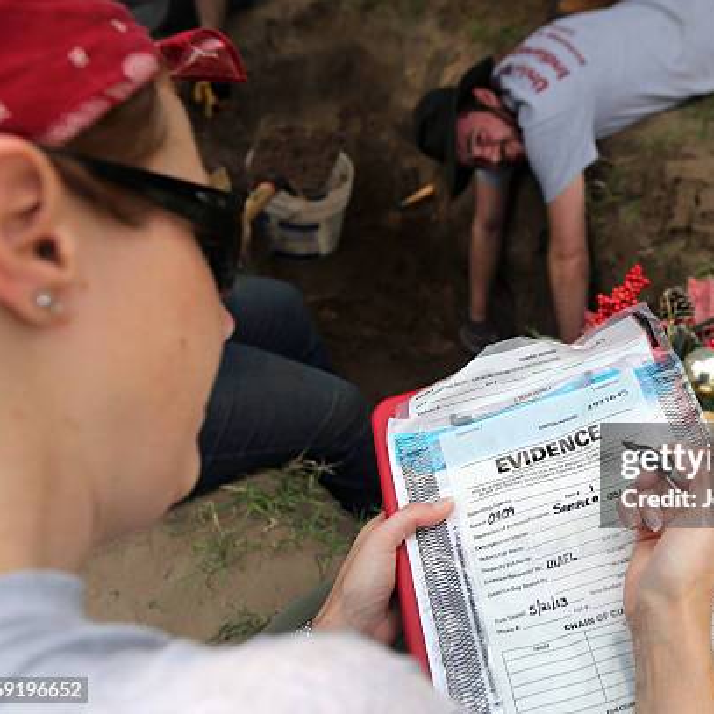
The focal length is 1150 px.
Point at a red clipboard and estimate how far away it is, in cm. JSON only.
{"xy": [390, 507], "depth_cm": 116.7}
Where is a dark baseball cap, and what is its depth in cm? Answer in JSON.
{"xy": [444, 120], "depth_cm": 210.3}
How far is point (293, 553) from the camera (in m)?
1.498
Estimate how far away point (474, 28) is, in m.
2.592
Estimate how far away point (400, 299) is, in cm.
260.5
